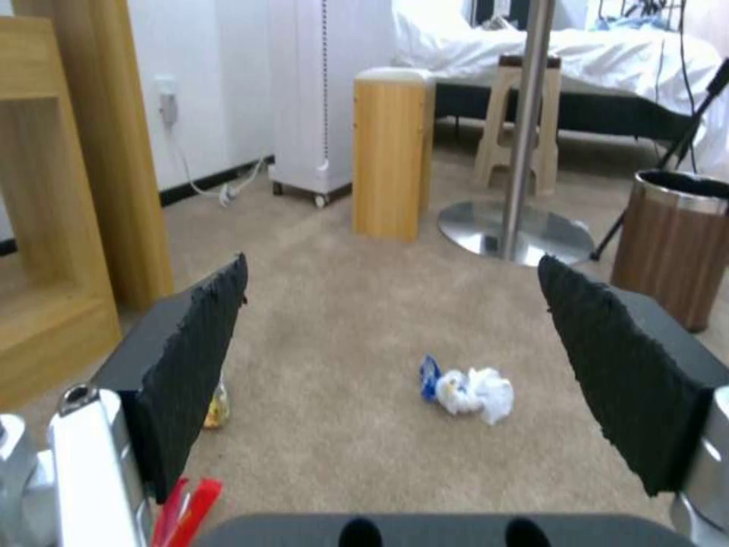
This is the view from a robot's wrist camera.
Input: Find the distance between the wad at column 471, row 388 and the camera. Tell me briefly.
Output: Depth: 2.3 ft.
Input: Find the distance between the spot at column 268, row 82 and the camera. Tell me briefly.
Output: Depth: 6.7 ft.
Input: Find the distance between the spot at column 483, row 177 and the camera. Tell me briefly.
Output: Depth: 6.3 ft.
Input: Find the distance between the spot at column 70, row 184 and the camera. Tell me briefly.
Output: Depth: 2.4 ft.
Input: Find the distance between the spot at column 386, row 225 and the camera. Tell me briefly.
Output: Depth: 4.4 ft.
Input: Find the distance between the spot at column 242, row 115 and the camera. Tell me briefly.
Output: Depth: 6.3 ft.
